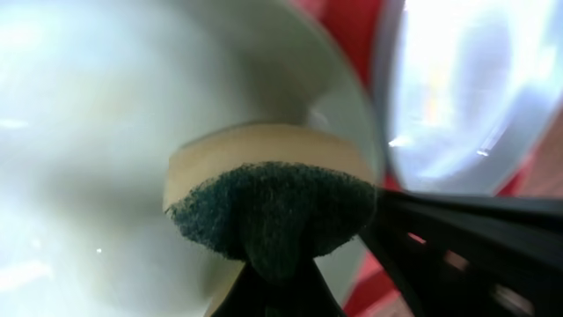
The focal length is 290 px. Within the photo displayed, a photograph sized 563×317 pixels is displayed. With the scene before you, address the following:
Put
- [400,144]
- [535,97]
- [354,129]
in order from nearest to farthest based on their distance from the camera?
[354,129]
[400,144]
[535,97]

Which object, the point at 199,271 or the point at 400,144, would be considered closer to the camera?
the point at 199,271

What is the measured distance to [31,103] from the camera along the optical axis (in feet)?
0.23

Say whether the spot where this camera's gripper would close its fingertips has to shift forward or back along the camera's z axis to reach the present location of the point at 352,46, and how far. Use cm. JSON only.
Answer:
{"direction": "forward", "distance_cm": 1.9}

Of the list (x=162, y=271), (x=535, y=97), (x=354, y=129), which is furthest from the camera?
(x=535, y=97)

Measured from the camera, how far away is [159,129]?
0.289ft

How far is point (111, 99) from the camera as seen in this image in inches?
3.11

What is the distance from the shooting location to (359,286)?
17.2 centimetres

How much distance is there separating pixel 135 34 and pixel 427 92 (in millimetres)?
140

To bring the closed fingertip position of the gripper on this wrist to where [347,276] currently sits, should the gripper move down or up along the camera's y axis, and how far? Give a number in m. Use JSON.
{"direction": "down", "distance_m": 0.028}

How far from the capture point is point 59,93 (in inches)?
2.87

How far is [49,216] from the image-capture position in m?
0.08

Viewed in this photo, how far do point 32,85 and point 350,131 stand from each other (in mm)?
108

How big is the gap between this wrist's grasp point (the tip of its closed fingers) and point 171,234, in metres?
0.04

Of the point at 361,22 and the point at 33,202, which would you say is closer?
the point at 33,202

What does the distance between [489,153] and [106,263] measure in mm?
244

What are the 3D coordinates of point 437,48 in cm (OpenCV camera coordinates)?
(7.9, -5.6, 14.4)

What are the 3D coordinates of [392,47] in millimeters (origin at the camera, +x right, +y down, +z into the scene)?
(48, -49, 123)

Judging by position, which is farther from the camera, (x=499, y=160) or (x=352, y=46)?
(x=499, y=160)

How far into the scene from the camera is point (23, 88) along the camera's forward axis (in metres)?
0.07

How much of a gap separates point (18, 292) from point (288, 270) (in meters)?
0.08

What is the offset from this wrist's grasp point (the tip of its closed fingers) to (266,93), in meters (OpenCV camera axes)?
(-0.005, -0.057, 0.007)

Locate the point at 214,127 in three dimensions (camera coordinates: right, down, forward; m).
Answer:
(-0.023, -0.011, 0.096)

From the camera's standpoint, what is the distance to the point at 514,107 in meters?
0.20

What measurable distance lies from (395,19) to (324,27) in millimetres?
37

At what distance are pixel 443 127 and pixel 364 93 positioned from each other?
0.08 metres

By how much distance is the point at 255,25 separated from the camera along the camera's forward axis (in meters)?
0.09
